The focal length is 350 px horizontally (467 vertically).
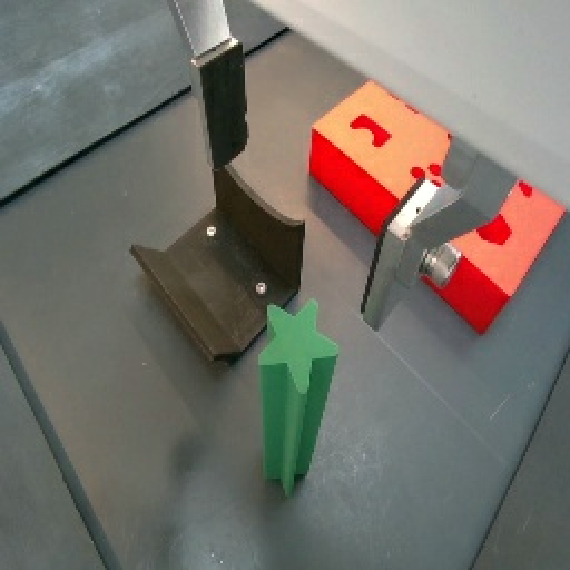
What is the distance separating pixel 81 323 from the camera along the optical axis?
1.064 ft

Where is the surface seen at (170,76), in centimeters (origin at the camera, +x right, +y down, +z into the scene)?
(-14.8, -21.4, 47.3)

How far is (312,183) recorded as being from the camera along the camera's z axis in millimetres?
411

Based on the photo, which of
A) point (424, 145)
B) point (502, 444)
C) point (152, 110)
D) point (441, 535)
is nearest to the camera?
point (441, 535)

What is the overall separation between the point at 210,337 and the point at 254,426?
0.217ft

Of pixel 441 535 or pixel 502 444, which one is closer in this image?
pixel 441 535

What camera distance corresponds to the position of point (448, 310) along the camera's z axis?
33.7 centimetres

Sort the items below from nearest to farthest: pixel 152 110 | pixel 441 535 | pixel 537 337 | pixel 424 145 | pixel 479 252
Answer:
pixel 441 535 < pixel 479 252 < pixel 537 337 < pixel 424 145 < pixel 152 110

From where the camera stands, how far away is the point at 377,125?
38.5 cm

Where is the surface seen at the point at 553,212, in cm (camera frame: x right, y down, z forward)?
(26.2, -5.2, 32.8)

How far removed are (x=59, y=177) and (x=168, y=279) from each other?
0.211 meters

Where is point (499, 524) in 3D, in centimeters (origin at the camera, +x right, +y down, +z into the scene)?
(15.8, 12.9, 24.6)

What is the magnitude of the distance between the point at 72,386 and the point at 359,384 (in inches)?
9.79

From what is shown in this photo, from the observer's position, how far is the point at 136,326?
12.78 inches

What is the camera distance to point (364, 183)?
1.176 feet

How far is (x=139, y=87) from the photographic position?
0.454m

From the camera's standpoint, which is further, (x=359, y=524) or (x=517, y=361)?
(x=517, y=361)

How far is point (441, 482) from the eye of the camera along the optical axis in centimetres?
26.8

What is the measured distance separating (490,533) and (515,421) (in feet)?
0.263

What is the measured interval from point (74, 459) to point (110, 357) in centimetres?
6.8

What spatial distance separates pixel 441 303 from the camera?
1.117ft

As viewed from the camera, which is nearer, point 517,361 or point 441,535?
point 441,535

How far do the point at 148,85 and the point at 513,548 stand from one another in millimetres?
522
